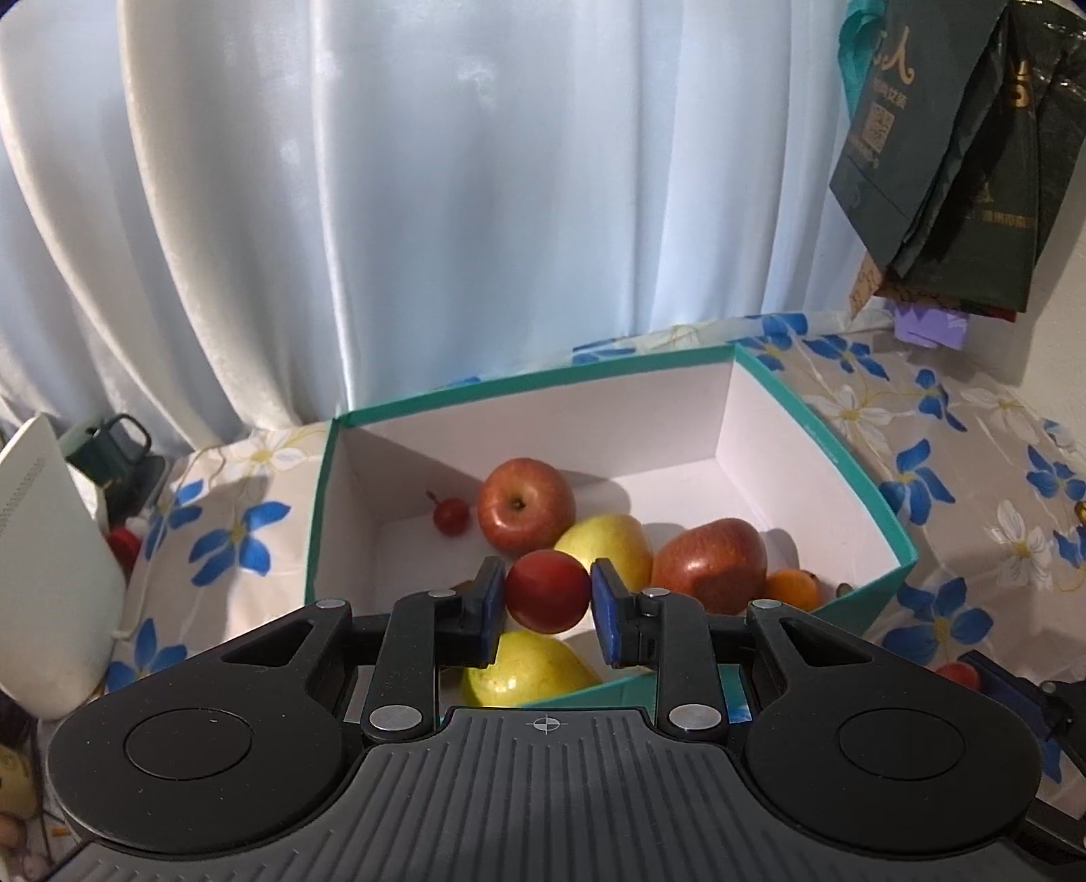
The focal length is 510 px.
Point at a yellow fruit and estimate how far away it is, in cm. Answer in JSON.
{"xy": [616, 537], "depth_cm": 28.6}
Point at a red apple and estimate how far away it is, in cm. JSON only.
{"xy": [526, 509], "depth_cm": 32.0}
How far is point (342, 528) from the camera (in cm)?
28.4
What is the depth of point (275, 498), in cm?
40.6
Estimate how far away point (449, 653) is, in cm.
9.6
